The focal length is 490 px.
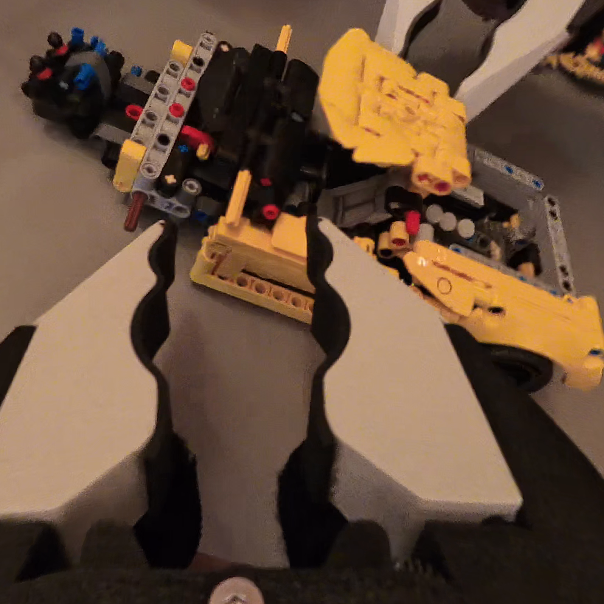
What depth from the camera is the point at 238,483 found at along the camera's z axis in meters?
0.174

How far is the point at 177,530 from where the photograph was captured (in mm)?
159

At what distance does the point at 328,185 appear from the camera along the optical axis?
0.643 feet

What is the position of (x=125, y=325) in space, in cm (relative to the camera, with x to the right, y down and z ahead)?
(-3.4, 0.4, 9.0)

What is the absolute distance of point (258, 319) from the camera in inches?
7.91

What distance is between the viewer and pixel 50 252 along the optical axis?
170 mm

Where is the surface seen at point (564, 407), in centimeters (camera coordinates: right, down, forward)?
(12.6, 5.1, 26.4)

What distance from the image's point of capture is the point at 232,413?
18.2 cm

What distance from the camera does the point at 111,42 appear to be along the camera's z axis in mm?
217

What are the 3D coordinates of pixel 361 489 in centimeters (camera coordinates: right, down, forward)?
(0.8, 2.6, 7.3)

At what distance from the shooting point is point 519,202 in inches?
9.50

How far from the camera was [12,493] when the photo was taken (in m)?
0.062
